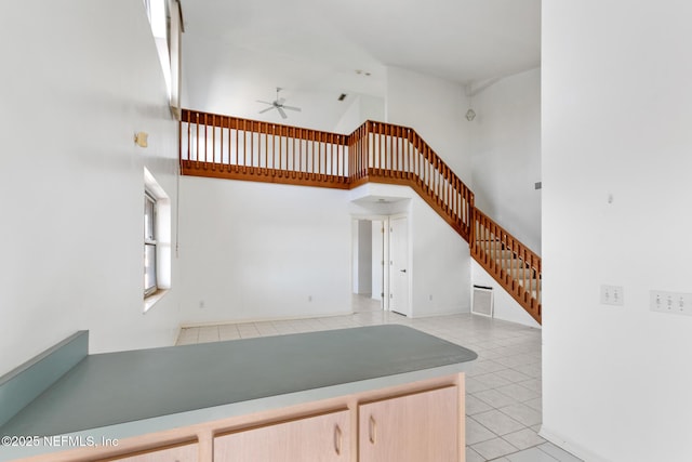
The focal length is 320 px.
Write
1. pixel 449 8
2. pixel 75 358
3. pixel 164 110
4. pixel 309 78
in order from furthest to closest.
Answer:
pixel 309 78 > pixel 449 8 > pixel 164 110 > pixel 75 358

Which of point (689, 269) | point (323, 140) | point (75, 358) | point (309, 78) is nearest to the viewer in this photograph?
point (75, 358)

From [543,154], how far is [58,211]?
9.02 ft

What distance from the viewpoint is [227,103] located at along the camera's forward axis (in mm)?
8438

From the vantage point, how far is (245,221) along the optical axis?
230 inches

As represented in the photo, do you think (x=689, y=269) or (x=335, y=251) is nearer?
(x=689, y=269)

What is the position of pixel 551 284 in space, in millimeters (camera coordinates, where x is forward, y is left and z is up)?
(2207, -1441, -371)

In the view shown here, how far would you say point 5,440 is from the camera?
26.5 inches

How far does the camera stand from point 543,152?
2287mm

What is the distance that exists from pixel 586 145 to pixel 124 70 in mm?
2874

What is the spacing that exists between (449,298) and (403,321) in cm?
121

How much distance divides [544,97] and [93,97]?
2.75 m

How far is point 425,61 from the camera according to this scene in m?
6.79

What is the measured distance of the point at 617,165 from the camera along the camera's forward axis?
1.87 meters

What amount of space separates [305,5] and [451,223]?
470 centimetres

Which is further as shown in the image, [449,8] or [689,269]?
[449,8]

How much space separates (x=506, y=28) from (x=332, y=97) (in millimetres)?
4504

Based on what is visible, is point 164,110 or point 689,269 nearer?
point 689,269

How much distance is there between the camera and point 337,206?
654 centimetres

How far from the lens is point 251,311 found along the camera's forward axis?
5.82 metres

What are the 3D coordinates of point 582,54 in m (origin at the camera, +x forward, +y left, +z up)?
(2.04, -1.53, 1.14)

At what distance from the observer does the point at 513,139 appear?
7.09 m

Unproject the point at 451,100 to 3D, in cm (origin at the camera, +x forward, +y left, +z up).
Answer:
(774, -259, 321)
